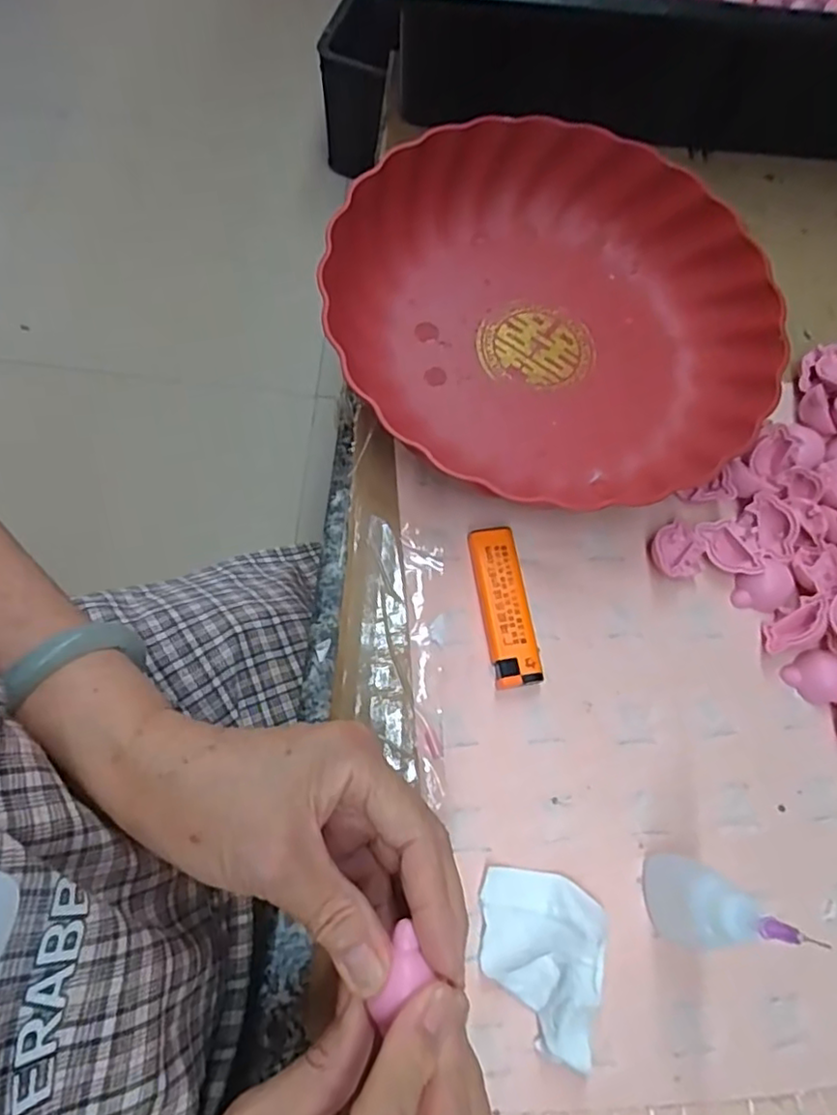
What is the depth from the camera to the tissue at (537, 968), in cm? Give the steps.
Edges: (558, 874), (545, 1054)
True span across the view ≈ 7.6 cm
Apparent span = √((558 − 545)² + (1054 − 874)²) = 180 px
Focal length ≈ 650 px
Distance from the camera = focal length × true span / apparent span = 650 × 7.6 / 180 = 27.4 cm
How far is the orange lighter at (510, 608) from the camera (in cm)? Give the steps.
Edges: (486, 528), (521, 685)
True span across the view ≈ 8.1 cm
Apparent span = √((521 − 486)² + (685 − 528)²) = 161 px
Distance from the camera = focal length × true span / apparent span = 650 × 8.1 / 161 = 32.7 cm
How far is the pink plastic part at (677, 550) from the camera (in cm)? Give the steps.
Edges: (677, 521), (677, 578)
True span across the view ≈ 3.1 cm
Apparent span = 578 − 521 = 57 px
Distance from the camera = focal length × true span / apparent span = 650 × 3.1 / 57 = 35.4 cm
